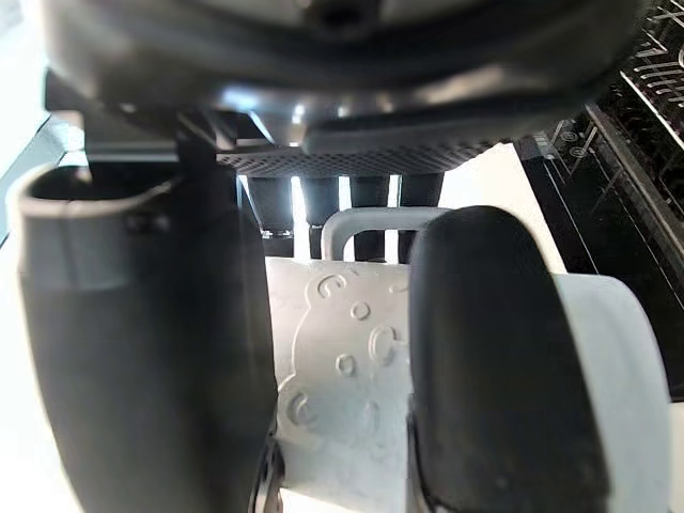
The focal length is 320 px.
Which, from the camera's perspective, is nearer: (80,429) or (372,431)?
(80,429)

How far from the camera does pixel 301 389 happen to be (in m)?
0.07

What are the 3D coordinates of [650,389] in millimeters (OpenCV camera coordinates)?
(65, 27, 68)

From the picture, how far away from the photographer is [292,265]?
9.3cm

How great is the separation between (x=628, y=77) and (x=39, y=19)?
1.980ft

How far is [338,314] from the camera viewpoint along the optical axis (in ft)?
0.28

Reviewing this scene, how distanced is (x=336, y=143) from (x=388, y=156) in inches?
0.84

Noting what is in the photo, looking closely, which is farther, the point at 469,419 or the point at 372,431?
the point at 372,431

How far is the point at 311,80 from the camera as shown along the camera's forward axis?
0.05 metres

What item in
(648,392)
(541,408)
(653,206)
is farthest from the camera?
(653,206)

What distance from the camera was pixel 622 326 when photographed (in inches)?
2.96

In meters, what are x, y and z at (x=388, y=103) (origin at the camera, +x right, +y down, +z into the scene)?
(0.006, -0.025, 0.051)

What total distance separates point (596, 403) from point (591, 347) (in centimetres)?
1.2

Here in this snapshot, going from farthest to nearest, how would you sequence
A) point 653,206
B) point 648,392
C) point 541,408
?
point 653,206 → point 648,392 → point 541,408

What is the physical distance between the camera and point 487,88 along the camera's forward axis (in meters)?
0.05

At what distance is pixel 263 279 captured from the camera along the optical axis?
0.07m

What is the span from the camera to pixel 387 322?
0.08 meters

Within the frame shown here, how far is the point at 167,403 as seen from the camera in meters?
0.05

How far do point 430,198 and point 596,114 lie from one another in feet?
1.32

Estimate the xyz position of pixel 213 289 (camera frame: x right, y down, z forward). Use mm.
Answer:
(-22, 4, 54)

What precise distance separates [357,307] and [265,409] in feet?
0.11

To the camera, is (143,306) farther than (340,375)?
No
